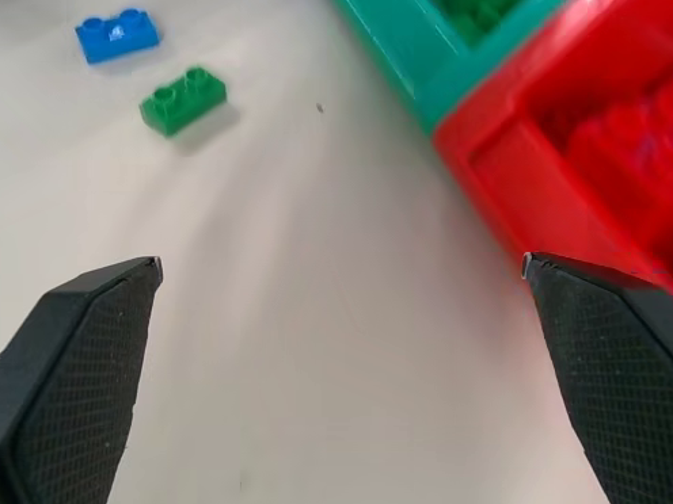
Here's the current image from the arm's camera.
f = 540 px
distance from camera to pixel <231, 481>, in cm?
Approximately 14.6 centimeters
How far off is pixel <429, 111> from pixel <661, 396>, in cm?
Approximately 12.3 centimeters
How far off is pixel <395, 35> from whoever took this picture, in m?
Approximately 0.185 meters
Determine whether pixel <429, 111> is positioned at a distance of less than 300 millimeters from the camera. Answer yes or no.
Yes
